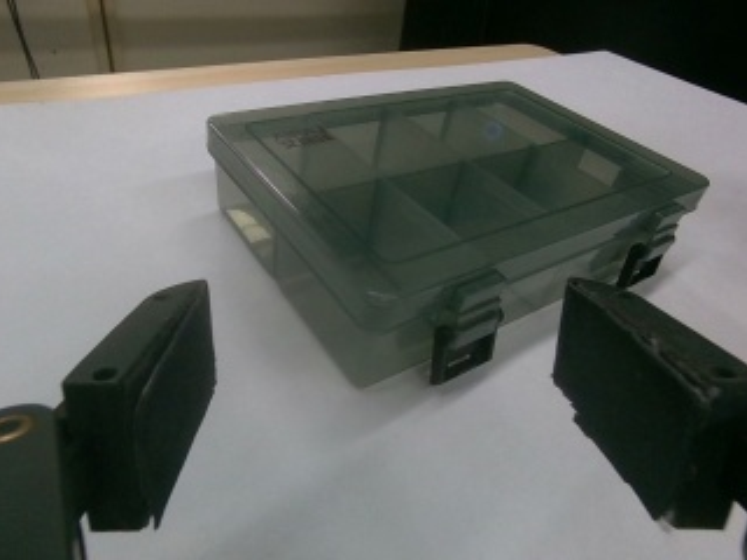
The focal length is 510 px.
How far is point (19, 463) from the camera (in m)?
0.056
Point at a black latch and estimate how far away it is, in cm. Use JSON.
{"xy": [472, 320], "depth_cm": 17.0}
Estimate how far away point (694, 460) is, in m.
0.067
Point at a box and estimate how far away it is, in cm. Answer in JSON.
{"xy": [472, 239], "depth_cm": 17.7}
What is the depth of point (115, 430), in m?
0.066
